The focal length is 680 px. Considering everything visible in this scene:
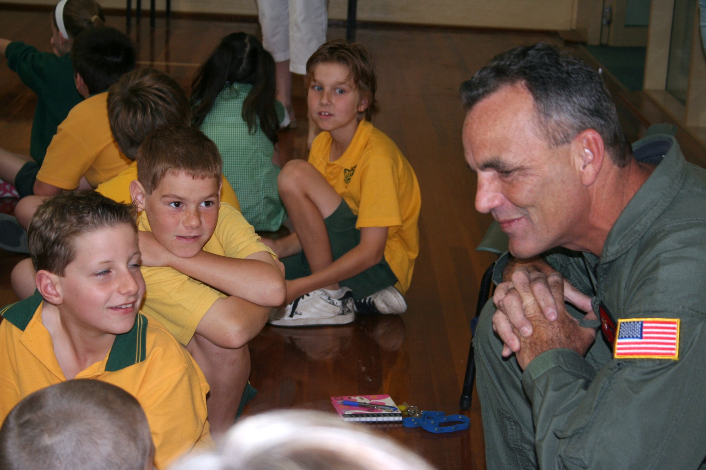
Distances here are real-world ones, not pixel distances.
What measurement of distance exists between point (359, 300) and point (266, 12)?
9.02 feet

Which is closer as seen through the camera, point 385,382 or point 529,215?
point 529,215

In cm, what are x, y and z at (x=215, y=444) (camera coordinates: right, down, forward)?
(-31, 47, 153)

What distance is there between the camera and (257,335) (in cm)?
241

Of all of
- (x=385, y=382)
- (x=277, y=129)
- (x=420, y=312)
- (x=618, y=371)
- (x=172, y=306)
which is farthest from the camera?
(x=277, y=129)

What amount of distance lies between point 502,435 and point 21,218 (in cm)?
207

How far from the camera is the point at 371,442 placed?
533 millimetres

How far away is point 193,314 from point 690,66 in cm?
392

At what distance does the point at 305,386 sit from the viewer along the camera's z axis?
2.16 m

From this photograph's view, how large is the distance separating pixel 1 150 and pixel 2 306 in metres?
1.08

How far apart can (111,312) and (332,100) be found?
146cm

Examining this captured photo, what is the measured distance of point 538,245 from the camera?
1.31 m

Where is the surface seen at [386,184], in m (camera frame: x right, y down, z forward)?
(0.12, -0.18, 2.44)

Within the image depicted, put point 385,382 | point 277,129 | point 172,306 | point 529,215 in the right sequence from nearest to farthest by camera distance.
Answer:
1. point 529,215
2. point 172,306
3. point 385,382
4. point 277,129

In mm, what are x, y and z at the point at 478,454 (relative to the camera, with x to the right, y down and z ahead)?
(346, 607, 1885)

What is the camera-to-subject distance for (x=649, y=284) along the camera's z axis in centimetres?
111

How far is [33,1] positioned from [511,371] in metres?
7.79

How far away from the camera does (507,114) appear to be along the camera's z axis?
4.08ft

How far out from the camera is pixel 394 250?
2.58m

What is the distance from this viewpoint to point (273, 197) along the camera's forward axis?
317cm

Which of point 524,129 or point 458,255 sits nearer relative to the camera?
point 524,129

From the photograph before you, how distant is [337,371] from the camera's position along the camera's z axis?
2.25 metres

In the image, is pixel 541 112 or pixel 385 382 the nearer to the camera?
pixel 541 112
